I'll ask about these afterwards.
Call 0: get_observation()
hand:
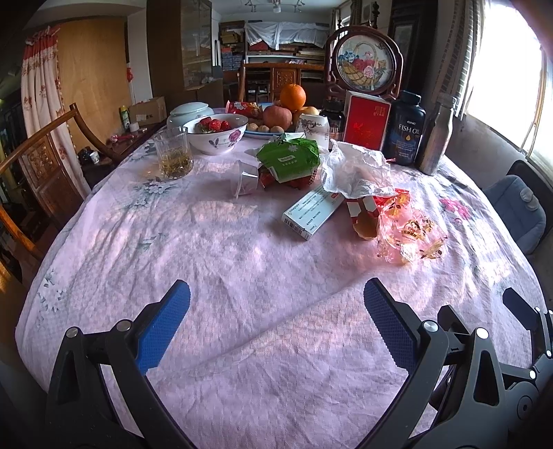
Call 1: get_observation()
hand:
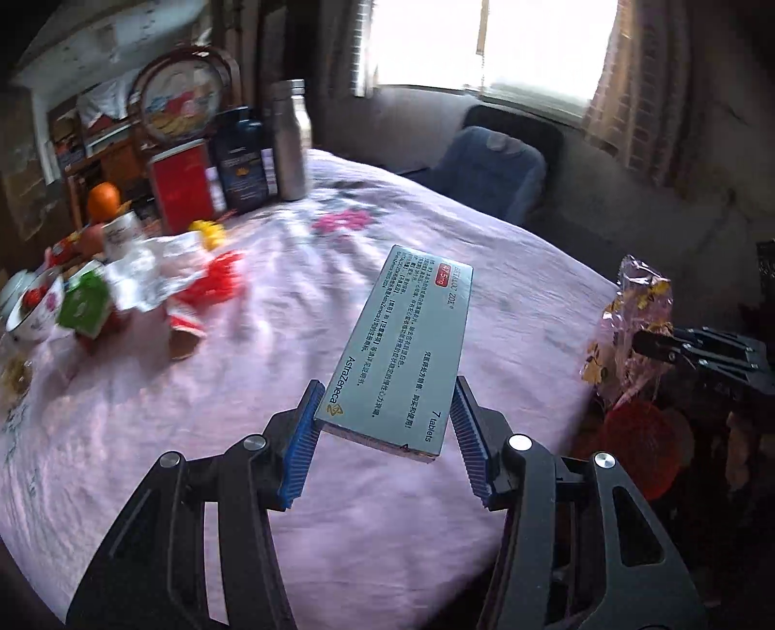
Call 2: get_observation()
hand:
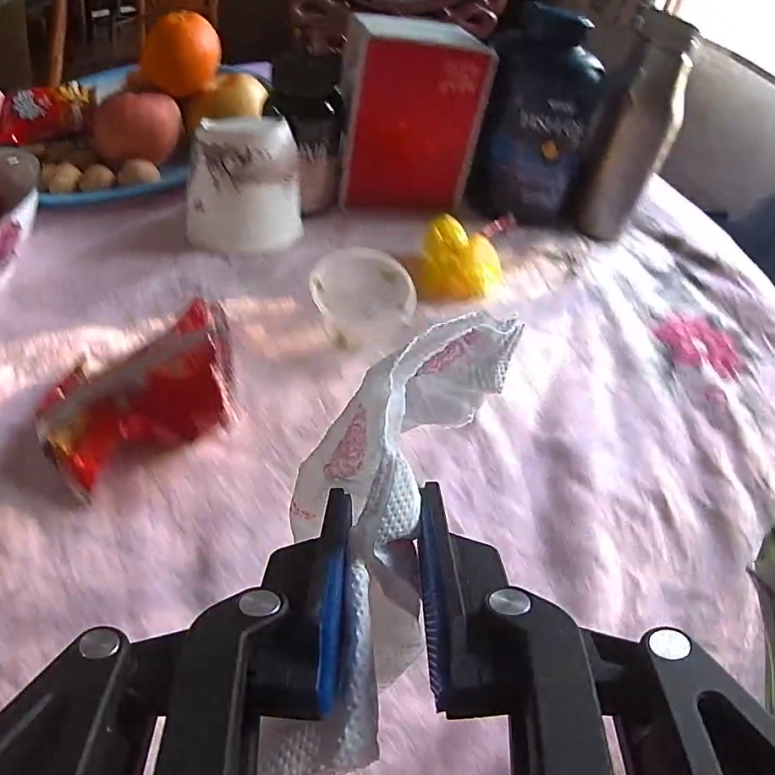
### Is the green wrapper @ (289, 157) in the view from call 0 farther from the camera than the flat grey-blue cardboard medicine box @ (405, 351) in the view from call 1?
yes

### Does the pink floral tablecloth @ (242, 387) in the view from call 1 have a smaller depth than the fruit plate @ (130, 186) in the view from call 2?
yes

